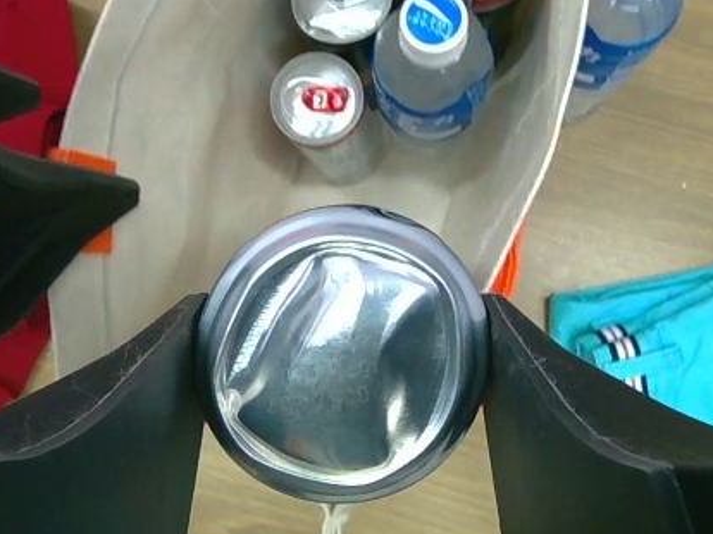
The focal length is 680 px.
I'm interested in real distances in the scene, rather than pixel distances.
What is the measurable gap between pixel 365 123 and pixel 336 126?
0.025 m

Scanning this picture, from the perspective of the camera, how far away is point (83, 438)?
0.258 ft

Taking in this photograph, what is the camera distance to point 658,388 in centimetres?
43.4

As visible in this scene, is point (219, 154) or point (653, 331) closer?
point (219, 154)

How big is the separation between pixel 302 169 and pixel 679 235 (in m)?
0.274

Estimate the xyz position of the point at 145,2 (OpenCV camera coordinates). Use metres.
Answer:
(-0.087, -0.108, 0.272)

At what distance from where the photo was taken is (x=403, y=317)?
12.3cm

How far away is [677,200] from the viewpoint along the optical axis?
1.549 ft

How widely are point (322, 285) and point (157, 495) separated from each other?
0.143 feet

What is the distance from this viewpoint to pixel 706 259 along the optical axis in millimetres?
469

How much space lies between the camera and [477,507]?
480 millimetres

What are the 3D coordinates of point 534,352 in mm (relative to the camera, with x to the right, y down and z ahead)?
(28, 13, 107)

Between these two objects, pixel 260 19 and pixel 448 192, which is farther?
pixel 448 192

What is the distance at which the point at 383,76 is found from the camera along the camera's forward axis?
334 millimetres

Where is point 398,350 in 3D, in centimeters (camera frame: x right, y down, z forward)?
(0.8, 1.5, 12.3)

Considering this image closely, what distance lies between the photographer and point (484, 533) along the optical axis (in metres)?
0.479

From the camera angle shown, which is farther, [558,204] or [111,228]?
[558,204]

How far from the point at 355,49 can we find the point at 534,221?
196mm

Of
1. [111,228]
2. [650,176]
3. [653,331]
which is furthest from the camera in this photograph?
[650,176]

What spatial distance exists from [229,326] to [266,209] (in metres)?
0.356

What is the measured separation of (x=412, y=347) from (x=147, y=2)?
216mm

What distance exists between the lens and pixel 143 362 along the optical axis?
106 millimetres

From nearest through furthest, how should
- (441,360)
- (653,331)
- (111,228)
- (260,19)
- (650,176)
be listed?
(441,360)
(111,228)
(260,19)
(653,331)
(650,176)
